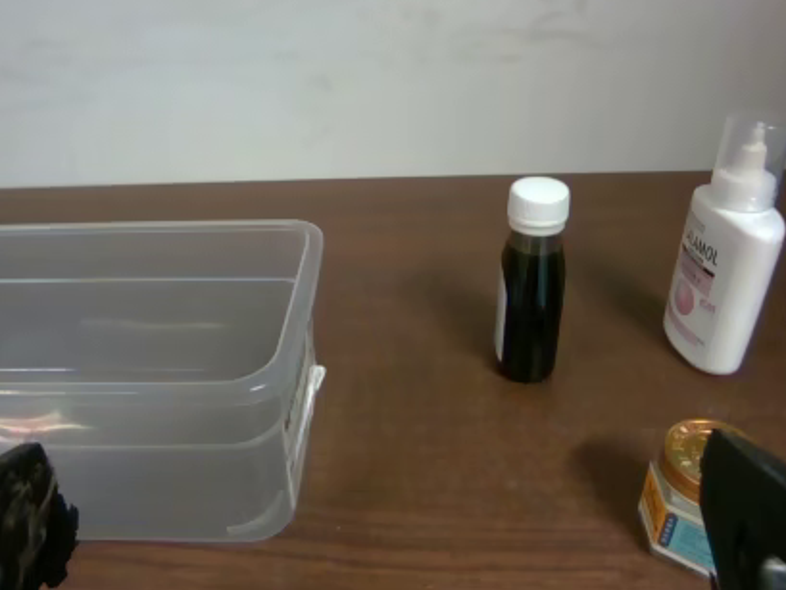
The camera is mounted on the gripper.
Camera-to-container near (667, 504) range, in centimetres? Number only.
24.5
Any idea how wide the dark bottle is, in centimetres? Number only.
3.2
